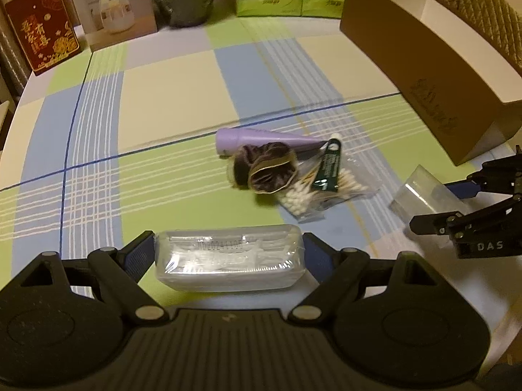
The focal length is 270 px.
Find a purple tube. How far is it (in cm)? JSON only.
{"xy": [229, 139], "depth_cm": 26.7}
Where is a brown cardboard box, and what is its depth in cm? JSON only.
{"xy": [454, 103], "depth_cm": 24.0}
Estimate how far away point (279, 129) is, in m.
0.305
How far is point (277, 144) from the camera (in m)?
0.236
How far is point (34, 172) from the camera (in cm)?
28.1
